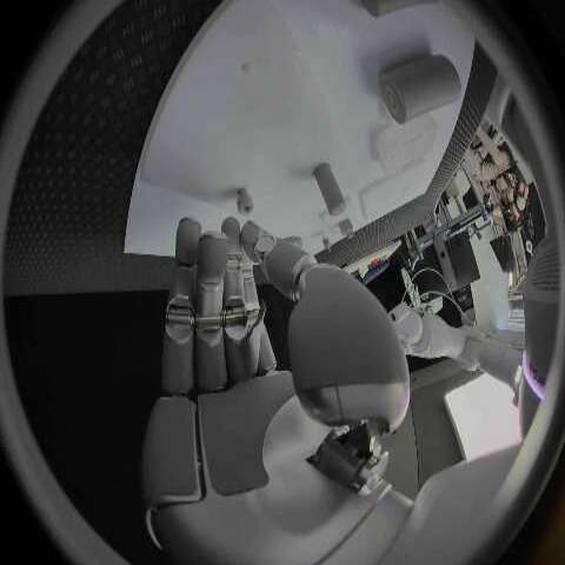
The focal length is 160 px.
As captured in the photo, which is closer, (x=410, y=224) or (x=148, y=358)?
(x=148, y=358)

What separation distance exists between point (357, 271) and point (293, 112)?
1696 millimetres

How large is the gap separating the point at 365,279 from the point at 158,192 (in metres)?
1.807

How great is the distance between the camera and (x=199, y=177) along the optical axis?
96 millimetres

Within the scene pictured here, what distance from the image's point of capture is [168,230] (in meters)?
0.135

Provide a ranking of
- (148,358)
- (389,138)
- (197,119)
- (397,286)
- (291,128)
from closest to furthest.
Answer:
(197,119) < (291,128) < (389,138) < (148,358) < (397,286)

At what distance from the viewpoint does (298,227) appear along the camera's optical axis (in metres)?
0.237

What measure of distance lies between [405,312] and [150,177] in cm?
49.3

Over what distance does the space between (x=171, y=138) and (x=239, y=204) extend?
0.065 metres

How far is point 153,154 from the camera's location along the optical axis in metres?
0.066

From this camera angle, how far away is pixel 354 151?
0.123 m

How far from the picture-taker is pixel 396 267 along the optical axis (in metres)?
2.097

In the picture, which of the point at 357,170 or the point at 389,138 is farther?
the point at 357,170

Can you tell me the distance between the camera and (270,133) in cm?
8.7

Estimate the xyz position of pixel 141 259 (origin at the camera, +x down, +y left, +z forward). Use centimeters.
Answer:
(-2.3, 18.4, 16.3)

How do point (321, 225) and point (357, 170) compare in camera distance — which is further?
point (321, 225)

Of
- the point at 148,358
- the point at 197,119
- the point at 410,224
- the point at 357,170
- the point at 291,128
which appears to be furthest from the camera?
the point at 410,224

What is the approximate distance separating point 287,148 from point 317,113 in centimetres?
3.1

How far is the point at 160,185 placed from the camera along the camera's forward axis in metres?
0.086

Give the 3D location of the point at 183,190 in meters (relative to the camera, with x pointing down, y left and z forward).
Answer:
(-0.056, 0.073, 0.100)

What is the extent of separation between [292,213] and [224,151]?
119mm

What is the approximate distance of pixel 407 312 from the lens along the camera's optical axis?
31.6 cm

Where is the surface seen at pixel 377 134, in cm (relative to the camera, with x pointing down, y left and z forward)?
(-11.2, -9.5, 10.8)
